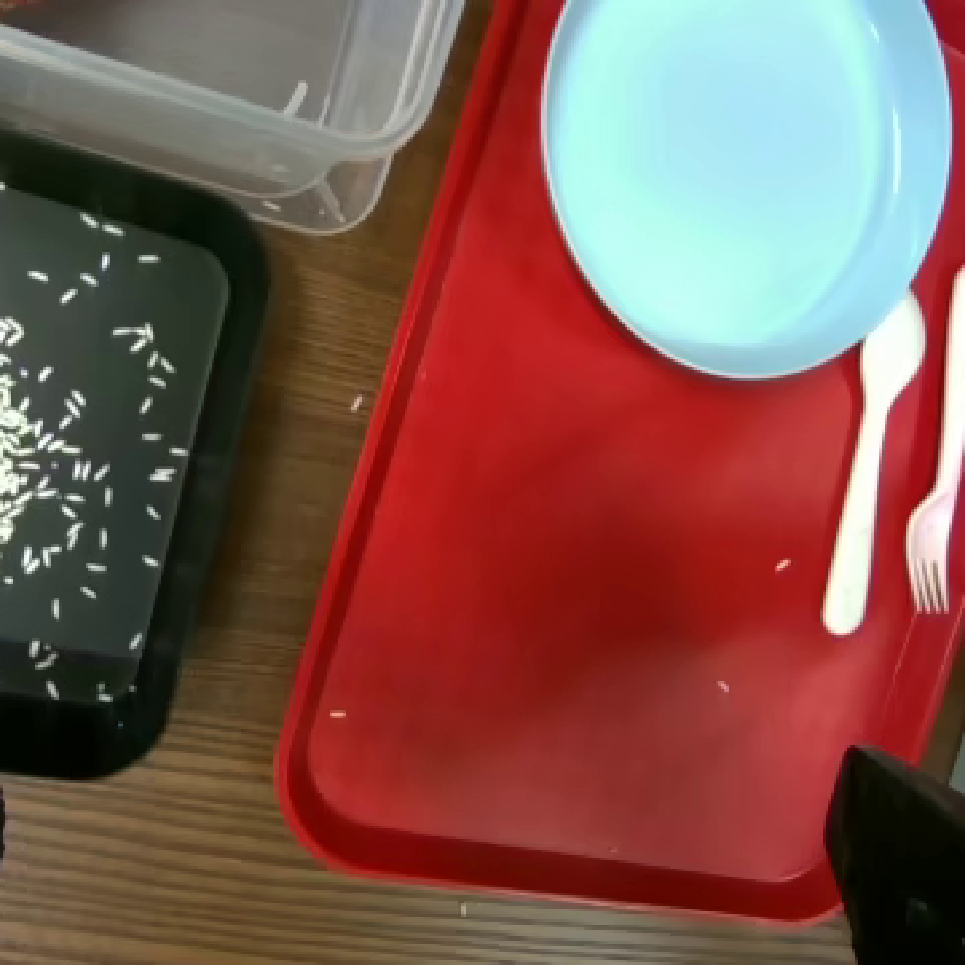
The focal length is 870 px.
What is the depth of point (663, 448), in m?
0.36
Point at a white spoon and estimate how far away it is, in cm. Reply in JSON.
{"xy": [891, 352], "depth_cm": 37.6}
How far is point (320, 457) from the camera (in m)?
0.32
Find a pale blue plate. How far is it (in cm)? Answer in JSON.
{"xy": [743, 111], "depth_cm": 34.6}
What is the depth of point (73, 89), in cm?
21.6
